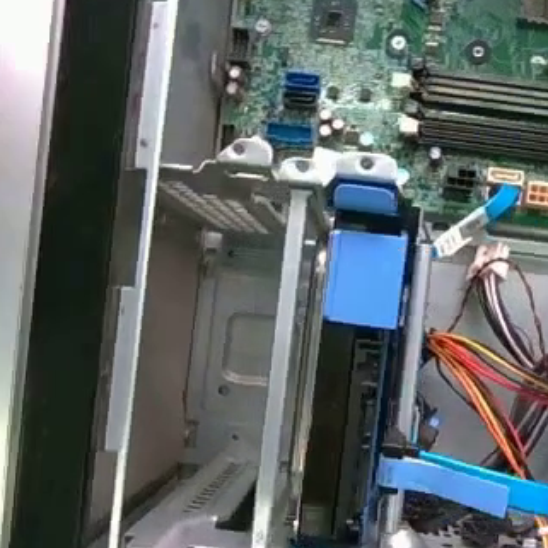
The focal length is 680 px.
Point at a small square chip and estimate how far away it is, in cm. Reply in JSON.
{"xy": [333, 11], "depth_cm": 33.0}
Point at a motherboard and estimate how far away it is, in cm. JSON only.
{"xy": [466, 57], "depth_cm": 33.2}
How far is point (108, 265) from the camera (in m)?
0.178
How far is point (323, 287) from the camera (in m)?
0.199
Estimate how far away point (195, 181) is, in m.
0.211
